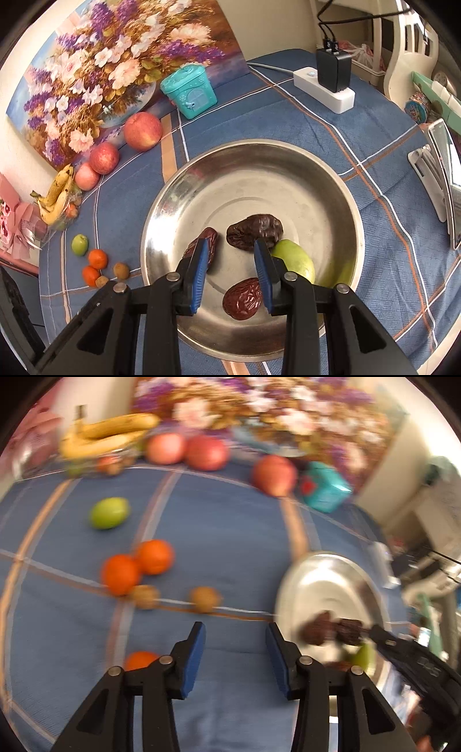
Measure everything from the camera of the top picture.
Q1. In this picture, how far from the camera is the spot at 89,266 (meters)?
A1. 0.220 meters.

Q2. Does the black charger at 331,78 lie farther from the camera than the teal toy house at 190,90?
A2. Nope.

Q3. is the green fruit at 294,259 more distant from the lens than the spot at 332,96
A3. Nope.

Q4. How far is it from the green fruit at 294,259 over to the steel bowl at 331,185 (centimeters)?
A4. 8.1 centimeters.

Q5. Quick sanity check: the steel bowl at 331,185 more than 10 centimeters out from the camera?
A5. Yep.

